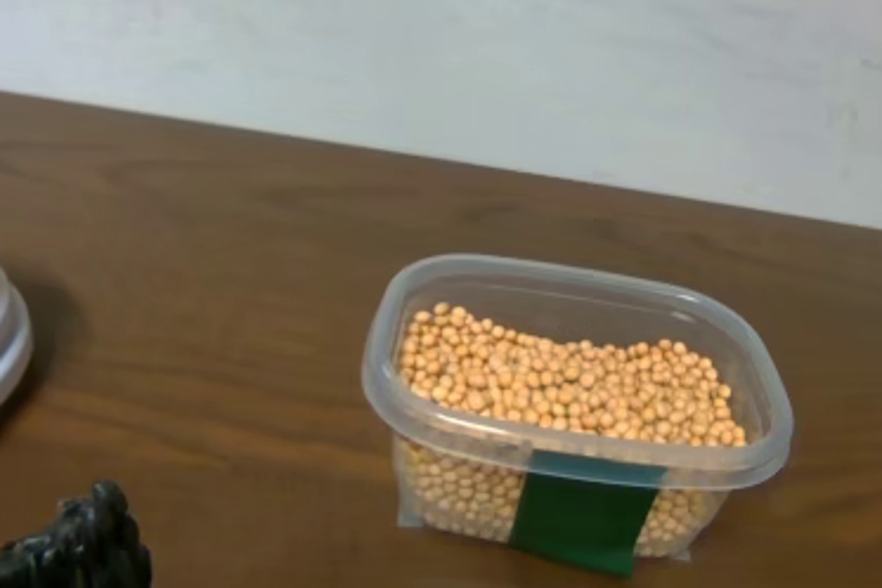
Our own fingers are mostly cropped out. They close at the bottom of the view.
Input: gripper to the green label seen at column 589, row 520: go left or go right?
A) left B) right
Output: B
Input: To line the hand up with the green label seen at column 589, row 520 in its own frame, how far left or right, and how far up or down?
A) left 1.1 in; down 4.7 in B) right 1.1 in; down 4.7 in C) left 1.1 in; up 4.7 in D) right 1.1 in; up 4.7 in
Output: B
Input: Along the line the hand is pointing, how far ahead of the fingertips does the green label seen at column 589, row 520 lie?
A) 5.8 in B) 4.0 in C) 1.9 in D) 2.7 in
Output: A
